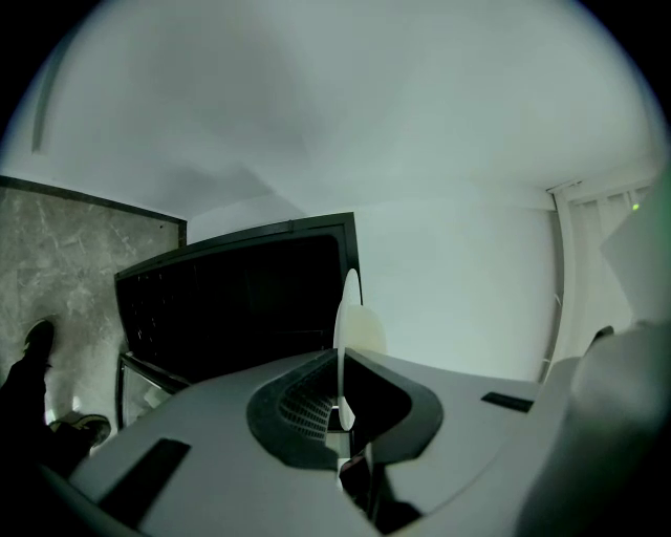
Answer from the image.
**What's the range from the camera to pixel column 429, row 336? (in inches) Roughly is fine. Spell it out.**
twenty-eight inches

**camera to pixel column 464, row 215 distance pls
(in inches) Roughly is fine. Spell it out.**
twenty-seven inches

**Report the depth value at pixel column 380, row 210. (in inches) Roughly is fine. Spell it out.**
twenty-eight inches

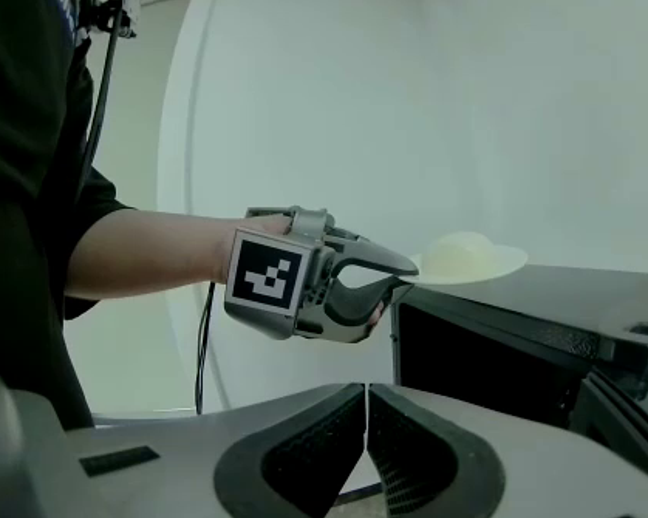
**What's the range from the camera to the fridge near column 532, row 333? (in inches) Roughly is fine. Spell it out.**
five inches

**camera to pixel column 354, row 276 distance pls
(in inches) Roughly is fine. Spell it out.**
twenty-nine inches

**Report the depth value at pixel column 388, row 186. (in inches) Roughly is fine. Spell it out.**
twenty-nine inches

